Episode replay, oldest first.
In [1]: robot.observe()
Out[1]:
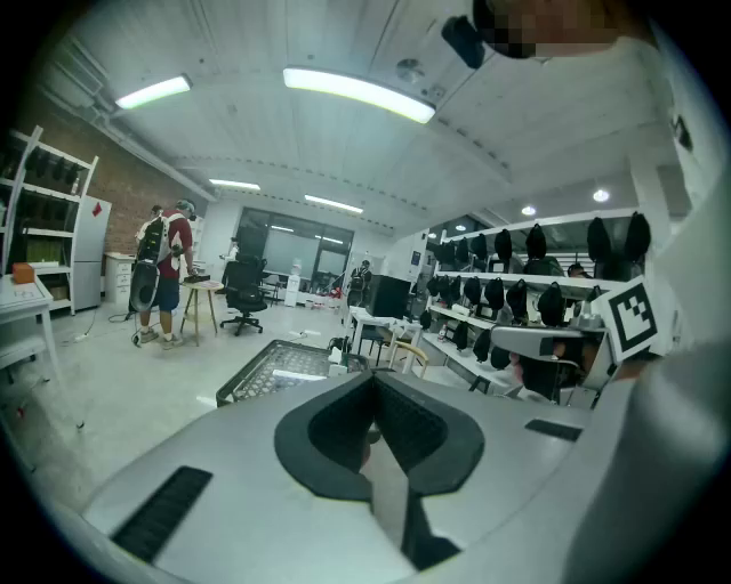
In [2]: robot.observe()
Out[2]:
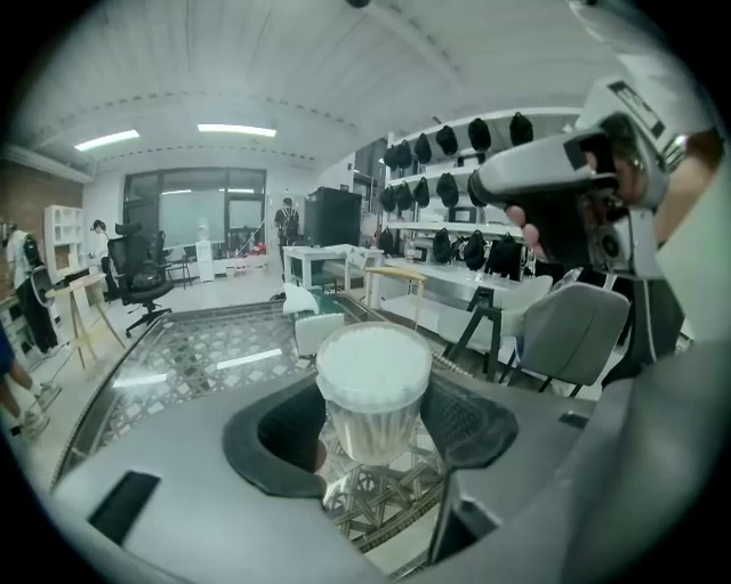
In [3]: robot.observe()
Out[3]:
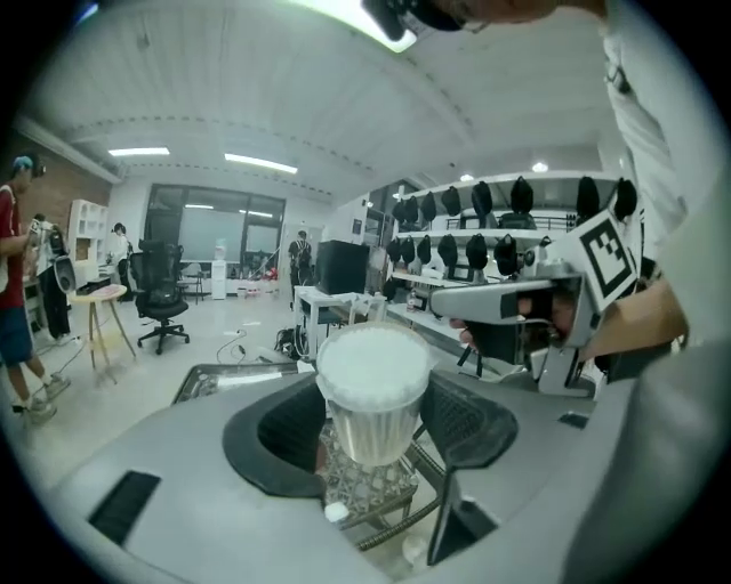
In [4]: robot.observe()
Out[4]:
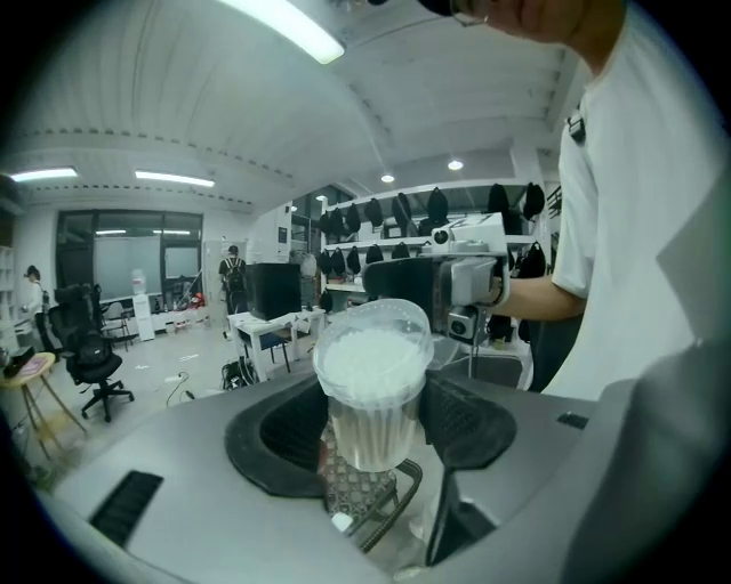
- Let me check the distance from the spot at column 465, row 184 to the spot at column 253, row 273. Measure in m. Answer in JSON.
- {"estimate_m": 1.89}
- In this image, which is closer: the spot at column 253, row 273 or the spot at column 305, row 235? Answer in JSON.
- {"estimate": "spot at column 253, row 273"}
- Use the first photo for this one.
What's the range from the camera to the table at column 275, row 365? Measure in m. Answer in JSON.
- {"estimate_m": 0.79}
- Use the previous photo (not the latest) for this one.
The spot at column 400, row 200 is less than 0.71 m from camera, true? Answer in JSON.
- {"estimate": false}
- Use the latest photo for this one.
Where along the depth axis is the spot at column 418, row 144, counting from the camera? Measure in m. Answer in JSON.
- {"estimate_m": 1.78}
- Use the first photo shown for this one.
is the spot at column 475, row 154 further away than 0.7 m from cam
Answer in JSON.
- {"estimate": true}
